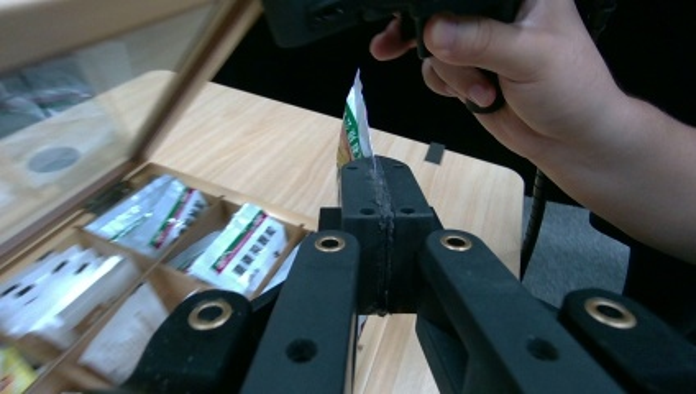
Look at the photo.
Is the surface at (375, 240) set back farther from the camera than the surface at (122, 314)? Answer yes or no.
no

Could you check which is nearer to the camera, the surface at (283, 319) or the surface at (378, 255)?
the surface at (283, 319)

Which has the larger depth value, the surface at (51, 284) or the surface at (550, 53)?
the surface at (51, 284)

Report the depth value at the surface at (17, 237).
8.7 inches

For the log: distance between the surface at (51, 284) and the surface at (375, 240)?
9.6 inches

